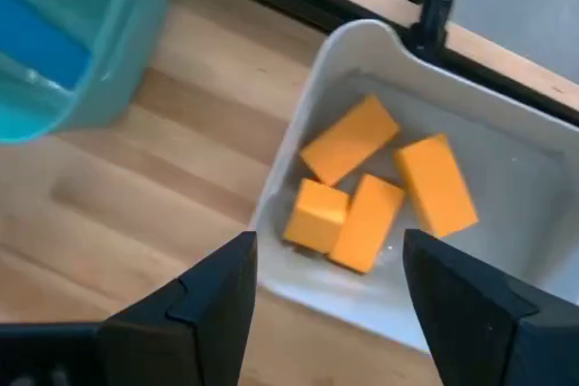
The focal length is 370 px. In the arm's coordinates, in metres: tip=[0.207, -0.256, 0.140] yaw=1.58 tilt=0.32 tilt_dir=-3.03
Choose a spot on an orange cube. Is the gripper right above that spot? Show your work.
Orange cube: at (316, 221)
Spot straight below the gripper: (323, 205)
Error right in the image ≈ -0.003 m
Error up in the image ≈ -0.010 m
Image right, in the arm's axes = (cos(yaw), sin(yaw)) = (cos(1.58), sin(1.58)) = (-0.009, 1.000)
Image up, in the arm's axes = (-sin(yaw), cos(yaw)) = (-1.000, -0.009)
Move = error right × image right + error up × image up = -0.003 × (-0.009, 1.000) + (-0.010) × (-1.000, -0.009) = (0.010, -0.003) m
New position = tip + move = (0.207, -0.256) + (0.010, -0.003) = (0.217, -0.259) m
Length of the move = √(0.010² + (-0.003)²) = 0.010 m
Lined up (within 0.02 m)? 0.010 < 0.02, so yes
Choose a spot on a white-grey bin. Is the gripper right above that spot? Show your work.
White-grey bin: at (561, 180)
Spot straight below the gripper: (323, 205)
Error right in the image ≈ 0.168 m
Error up in the image ≈ 0.014 m
Image right, in the arm's axes = (cos(yaw), sin(yaw)) = (cos(1.58), sin(1.58)) = (-0.009, 1.000)
Image up, in the arm's axes = (-sin(yaw), cos(yaw)) = (-1.000, -0.009)
Move = error right × image right + error up × image up = 0.168 × (-0.009, 1.000) + 0.014 × (-1.000, -0.009) = (-0.016, 0.168) m
New position = tip + move = (0.207, -0.256) + (-0.016, 0.168) = (0.191, -0.088) m
Length of the move = √((-0.016)² + 0.168²) = 0.169 m
Lined up (within 0.02 m)? 0.169 ≥ 0.02, so no
